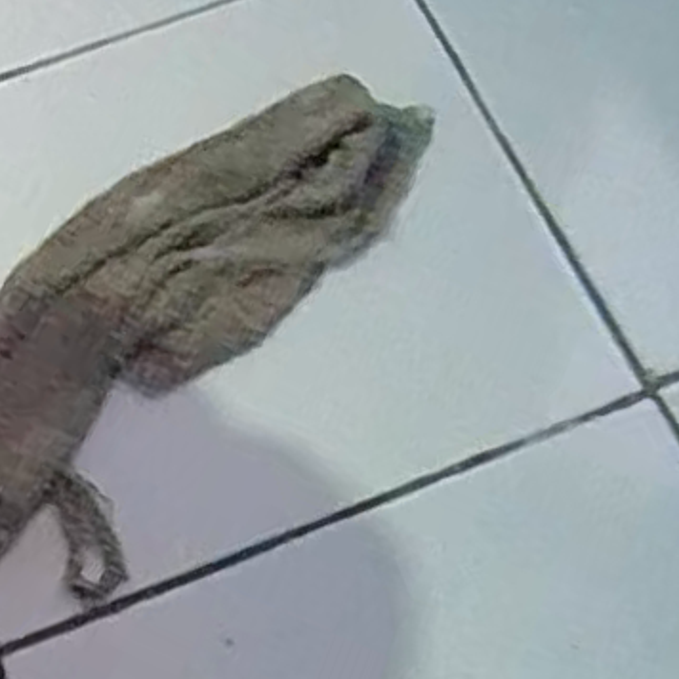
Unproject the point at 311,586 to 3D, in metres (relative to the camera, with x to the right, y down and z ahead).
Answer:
(-0.012, 0.102, 0.479)

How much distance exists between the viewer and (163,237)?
1.780 ft

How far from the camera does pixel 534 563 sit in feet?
1.57

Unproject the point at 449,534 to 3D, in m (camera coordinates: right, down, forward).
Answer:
(0.046, 0.081, 0.485)

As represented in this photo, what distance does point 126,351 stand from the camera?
526mm

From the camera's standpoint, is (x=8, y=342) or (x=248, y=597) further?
(x=8, y=342)

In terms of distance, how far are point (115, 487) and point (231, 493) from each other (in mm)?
51

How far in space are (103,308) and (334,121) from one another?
14.8cm

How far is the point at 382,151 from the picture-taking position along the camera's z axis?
0.56 m

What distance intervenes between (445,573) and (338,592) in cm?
4.5

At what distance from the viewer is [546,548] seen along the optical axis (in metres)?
0.48

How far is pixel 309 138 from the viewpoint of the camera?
56.5 cm

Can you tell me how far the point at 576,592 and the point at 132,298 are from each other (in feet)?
0.78

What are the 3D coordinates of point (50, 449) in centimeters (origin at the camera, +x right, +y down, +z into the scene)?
(-12.9, 4.9, 50.9)

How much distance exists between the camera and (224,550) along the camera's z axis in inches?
19.25

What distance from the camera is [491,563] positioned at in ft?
1.58

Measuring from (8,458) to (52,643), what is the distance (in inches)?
3.29

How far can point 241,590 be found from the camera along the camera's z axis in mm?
482

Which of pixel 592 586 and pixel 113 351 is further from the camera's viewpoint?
pixel 113 351

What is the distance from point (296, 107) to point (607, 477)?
23.9cm

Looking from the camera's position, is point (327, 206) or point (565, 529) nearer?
point (565, 529)
